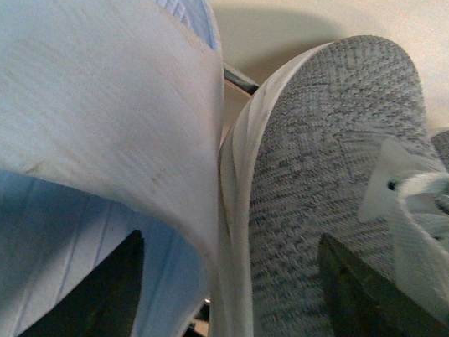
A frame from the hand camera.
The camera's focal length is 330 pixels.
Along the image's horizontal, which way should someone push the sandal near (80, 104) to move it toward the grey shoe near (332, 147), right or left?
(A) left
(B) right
B
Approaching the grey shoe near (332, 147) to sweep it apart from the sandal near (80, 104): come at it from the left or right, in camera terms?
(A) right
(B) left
B
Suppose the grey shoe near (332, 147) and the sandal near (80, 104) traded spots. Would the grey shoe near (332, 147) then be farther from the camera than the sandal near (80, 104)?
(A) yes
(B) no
B
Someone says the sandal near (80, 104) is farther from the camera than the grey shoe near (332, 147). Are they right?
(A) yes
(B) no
B
